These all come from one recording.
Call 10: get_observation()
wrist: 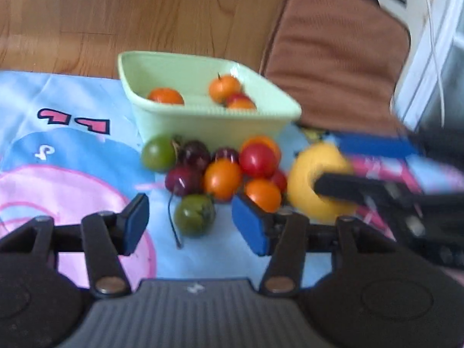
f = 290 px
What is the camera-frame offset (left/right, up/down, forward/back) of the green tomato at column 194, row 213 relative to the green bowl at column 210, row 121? Left 0.013 meters / down 0.060 meters / back 0.059 meters
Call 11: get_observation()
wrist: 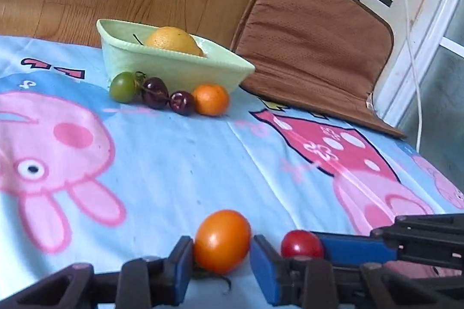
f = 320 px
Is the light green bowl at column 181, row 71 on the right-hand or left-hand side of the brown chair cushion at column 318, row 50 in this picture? Left
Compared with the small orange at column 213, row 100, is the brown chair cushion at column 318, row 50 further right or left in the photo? Right
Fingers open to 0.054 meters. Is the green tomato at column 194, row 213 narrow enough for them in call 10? Yes
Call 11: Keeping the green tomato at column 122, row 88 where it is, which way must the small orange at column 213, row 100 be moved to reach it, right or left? Left
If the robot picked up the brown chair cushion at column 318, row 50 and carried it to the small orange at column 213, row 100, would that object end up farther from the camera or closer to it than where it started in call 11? Closer
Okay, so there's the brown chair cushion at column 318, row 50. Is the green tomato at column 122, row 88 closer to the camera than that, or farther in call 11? Closer
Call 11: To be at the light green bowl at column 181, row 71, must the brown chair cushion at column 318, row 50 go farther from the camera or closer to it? Closer
